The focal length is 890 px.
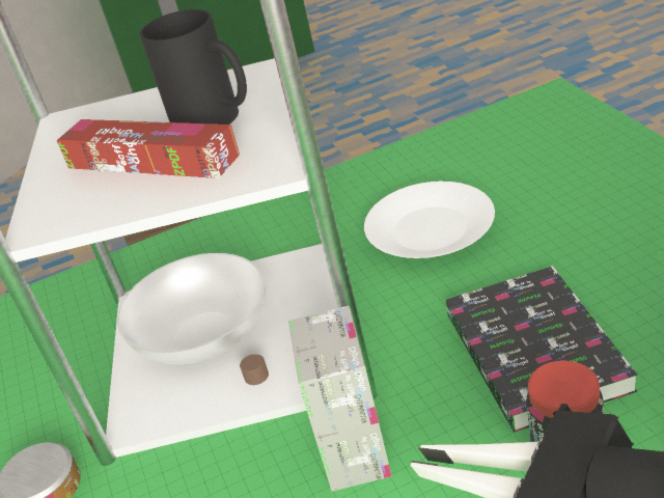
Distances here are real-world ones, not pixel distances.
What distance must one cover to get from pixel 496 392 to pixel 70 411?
51.9 centimetres

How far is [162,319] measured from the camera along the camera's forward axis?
1.16m

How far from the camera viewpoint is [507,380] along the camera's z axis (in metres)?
0.95

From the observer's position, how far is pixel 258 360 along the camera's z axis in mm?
1042

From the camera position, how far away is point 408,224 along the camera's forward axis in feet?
4.12

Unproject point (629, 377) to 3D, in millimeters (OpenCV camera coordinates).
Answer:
(310, 133, 923)

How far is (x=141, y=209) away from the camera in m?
0.86

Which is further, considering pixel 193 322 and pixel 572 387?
pixel 193 322

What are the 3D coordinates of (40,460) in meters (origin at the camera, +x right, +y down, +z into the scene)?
(-0.323, 0.234, 0.982)

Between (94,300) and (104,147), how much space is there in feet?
1.35

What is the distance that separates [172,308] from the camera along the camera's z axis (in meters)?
1.17

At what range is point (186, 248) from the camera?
4.355 feet

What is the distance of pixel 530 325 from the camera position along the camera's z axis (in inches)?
39.90

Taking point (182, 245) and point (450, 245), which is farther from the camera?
point (182, 245)

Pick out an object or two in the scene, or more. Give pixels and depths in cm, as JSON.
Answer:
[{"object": "cylinder", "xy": [254, 369], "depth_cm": 103.0}, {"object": "mug", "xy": [193, 68], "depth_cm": 91.1}, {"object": "plate", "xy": [429, 219], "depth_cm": 125.7}, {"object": "bowl", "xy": [192, 308], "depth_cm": 117.6}]

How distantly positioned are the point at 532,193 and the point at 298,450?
1.746 feet

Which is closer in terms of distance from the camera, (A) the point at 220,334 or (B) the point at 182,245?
(A) the point at 220,334

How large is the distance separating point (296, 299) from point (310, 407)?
1.086 ft
